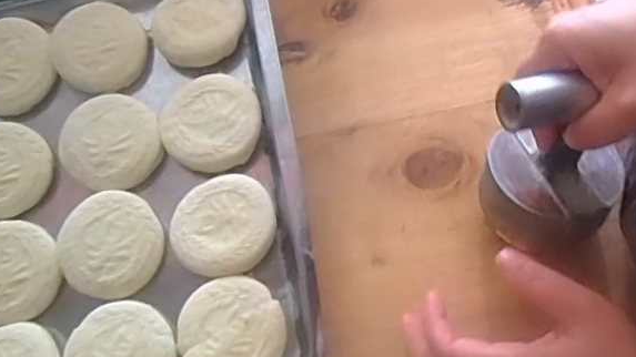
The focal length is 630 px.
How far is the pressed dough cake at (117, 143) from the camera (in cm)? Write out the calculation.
Opposite edges: (57, 150), (164, 151)
Actual size: about 7.5 cm
Size in pixels = sqrt((164 - 57)^2 + (151 - 150)^2) = 107 px
Distance = focal length * actual size / size in pixels = 630 * 7.5 / 107 = 44.2 cm
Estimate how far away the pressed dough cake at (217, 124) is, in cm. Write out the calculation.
Opposite edges: (159, 123), (261, 123)
Actual size: about 7.1 cm
Size in pixels = 261 - 159 = 102 px
Distance = focal length * actual size / size in pixels = 630 * 7.1 / 102 = 43.9 cm
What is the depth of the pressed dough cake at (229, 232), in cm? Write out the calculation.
Opposite edges: (169, 225), (276, 225)
Actual size: about 7.1 cm
Size in pixels = 276 - 169 = 107 px
Distance = focal length * actual size / size in pixels = 630 * 7.1 / 107 = 41.8 cm
